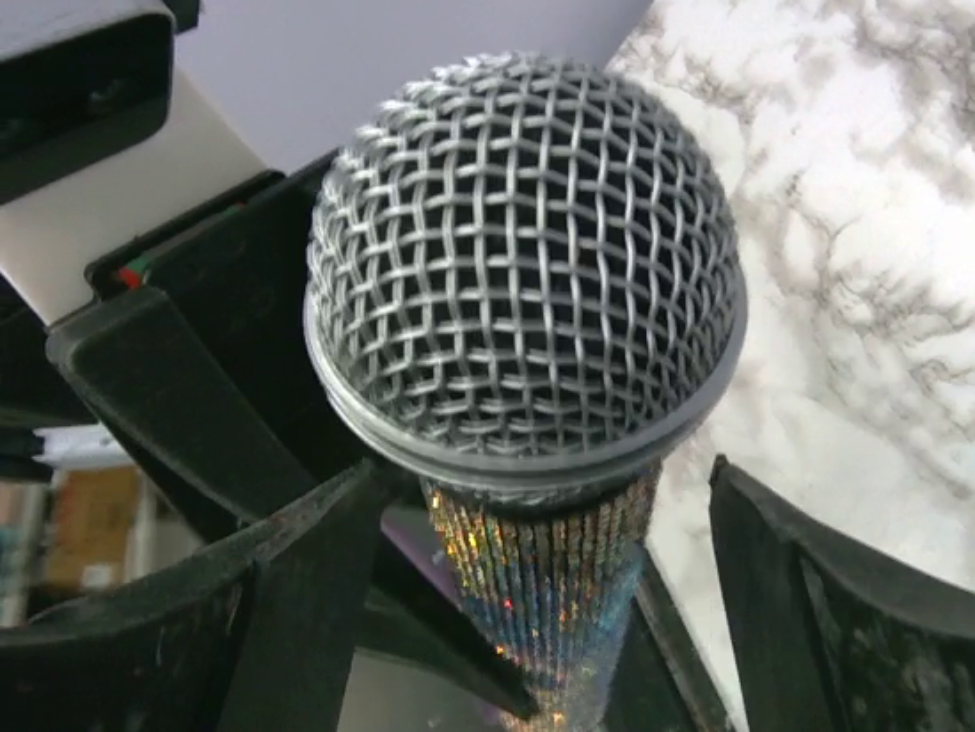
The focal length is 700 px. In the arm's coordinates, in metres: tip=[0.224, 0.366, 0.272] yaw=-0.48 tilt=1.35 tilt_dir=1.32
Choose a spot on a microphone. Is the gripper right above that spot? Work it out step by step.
Microphone: at (526, 294)
Where the gripper would land: (965, 574)
Offset right in the image ≈ 0.055 m (as if seen from straight overhead; perspective puts the point's pixel left of the landing spot)
Offset up in the image ≈ 0.003 m
Image right, in the arm's axes = (cos(yaw), sin(yaw)) = (cos(-0.48), sin(-0.48)) = (0.887, -0.462)
Image up, in the arm's axes = (-sin(yaw), cos(yaw)) = (0.462, 0.887)
Move = offset right × image right + offset up × image up = 0.055 × (0.887, -0.462) + 0.003 × (0.462, 0.887) = (0.050, -0.023) m
Goal = tip + move = (0.224, 0.366) + (0.050, -0.023) = (0.274, 0.343) m
Distance to move = √(0.050² + (-0.023)²) = 0.055 m
Lined up (within 0.02 m)? 0.055 ≥ 0.02, so no
